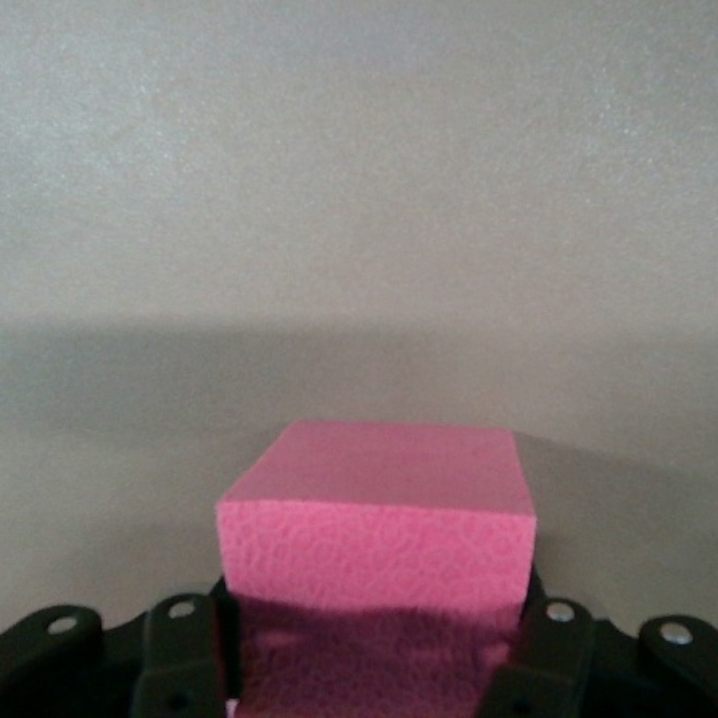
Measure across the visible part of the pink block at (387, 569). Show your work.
Real span ≈ 5.7 cm
Edges: (224, 569), (528, 569)
Span in pixels = 528 - 224 = 304 px
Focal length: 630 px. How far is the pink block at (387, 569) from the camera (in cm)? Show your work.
Distance = focal length · real span / span in pixels = 630 · 5.7 / 304 = 11.8 cm
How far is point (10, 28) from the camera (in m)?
0.16
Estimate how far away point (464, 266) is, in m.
0.16
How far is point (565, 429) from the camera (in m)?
0.17
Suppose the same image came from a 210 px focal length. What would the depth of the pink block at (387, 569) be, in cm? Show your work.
Distance = focal length · real span / span in pixels = 210 · 5.7 / 304 = 3.9 cm
